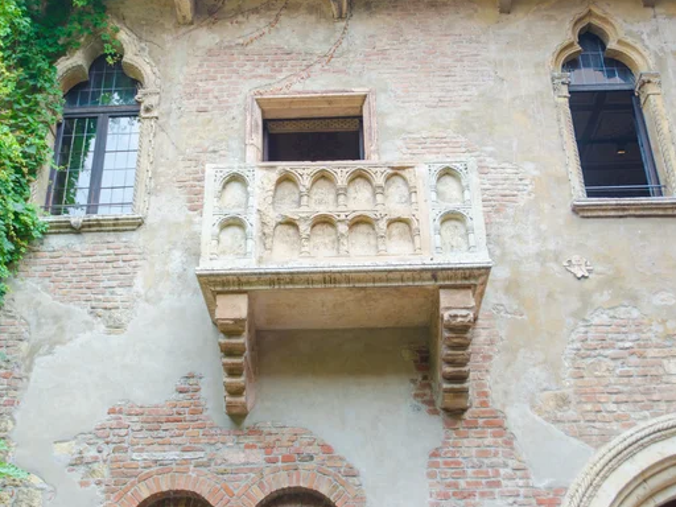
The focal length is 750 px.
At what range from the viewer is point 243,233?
6.01 m

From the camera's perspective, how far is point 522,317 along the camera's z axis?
22.2ft

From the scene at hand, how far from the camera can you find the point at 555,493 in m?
6.04

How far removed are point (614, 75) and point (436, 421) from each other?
443 cm

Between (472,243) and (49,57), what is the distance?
5.13 metres

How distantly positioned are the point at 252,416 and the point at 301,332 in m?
0.85

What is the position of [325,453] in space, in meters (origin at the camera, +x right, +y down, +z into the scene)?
(-0.10, 1.65, 6.23)

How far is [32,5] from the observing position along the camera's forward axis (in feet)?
27.0

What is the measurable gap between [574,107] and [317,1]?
3.45m

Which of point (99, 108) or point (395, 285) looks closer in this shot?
point (395, 285)

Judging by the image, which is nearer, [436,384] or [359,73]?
[436,384]

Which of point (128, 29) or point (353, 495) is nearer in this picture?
point (353, 495)

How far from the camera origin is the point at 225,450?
20.5 feet

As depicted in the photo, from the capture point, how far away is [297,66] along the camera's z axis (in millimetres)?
8128

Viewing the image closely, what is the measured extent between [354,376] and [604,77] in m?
4.40

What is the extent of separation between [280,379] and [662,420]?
3.21m

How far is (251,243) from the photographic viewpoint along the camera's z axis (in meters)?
5.90

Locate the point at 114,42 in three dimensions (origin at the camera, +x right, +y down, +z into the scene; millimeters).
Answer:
(-2427, -2284, 8186)

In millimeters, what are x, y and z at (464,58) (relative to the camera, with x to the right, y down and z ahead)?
(1357, -2096, 8117)

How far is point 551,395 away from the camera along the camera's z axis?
21.2ft

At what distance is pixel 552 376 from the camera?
257 inches
